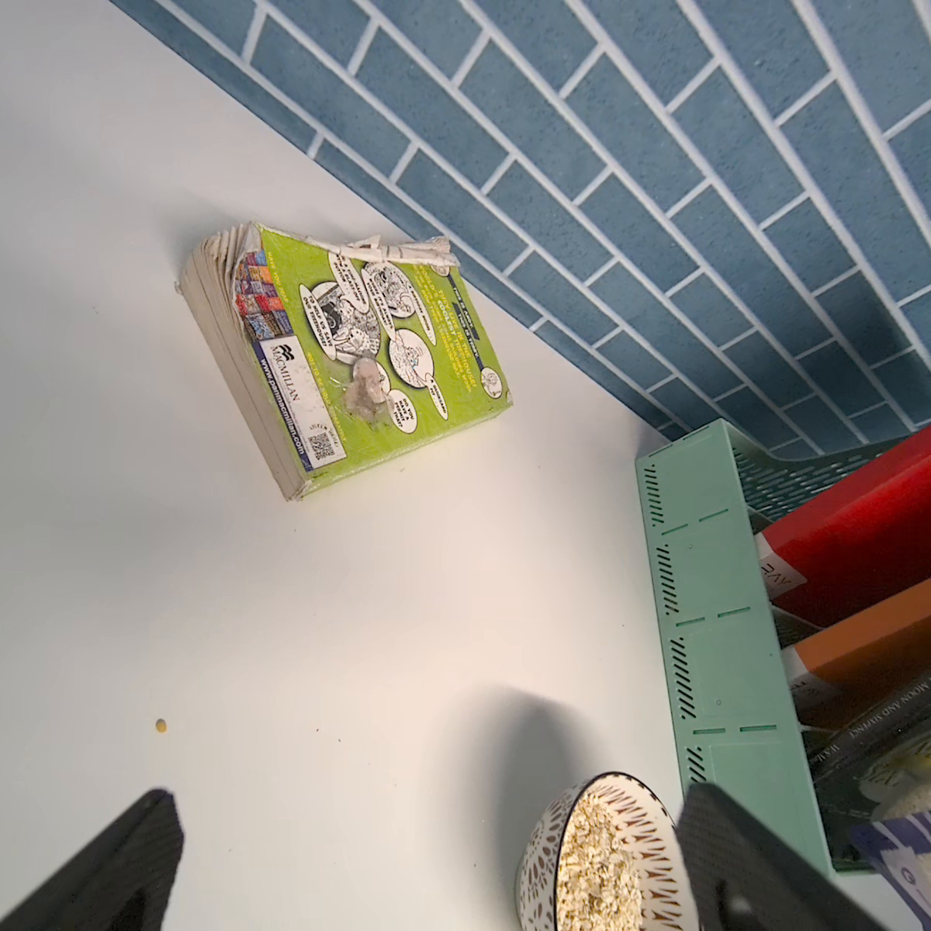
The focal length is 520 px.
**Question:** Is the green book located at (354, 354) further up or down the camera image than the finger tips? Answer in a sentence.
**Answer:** In the camera image, the green book located at (354, 354) appears further up.

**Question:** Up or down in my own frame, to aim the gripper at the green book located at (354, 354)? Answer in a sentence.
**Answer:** Move the gripper up.

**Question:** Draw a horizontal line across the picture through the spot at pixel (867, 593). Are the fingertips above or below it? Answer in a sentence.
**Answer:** In the picture, the fingertips are below the spot at pixel (867, 593).

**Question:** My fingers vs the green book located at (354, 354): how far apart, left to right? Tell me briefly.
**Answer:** About 4.2 centimetres to the left, I think.

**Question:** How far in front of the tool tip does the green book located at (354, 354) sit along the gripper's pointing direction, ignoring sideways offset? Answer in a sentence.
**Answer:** It's 22.9 centimetres.

